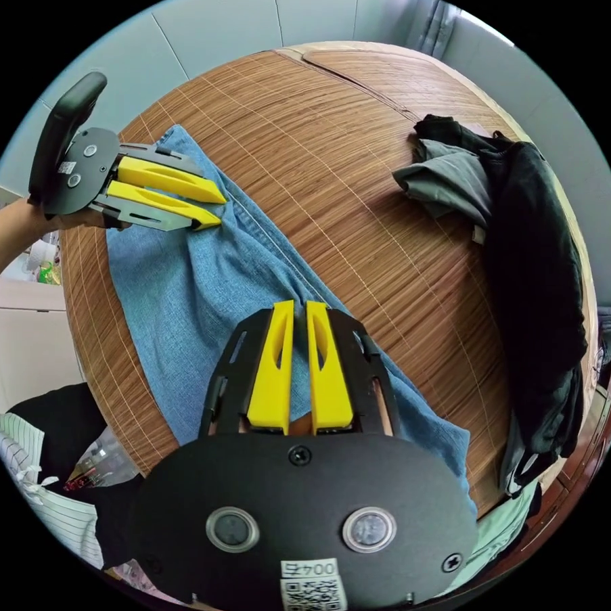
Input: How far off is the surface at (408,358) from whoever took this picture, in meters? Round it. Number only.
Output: 0.22
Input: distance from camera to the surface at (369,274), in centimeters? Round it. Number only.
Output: 23
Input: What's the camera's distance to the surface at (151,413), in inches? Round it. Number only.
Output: 9
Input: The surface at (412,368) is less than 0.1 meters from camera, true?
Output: no
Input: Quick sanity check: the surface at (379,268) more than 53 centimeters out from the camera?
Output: no
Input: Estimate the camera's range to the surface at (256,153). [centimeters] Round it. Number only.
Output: 24
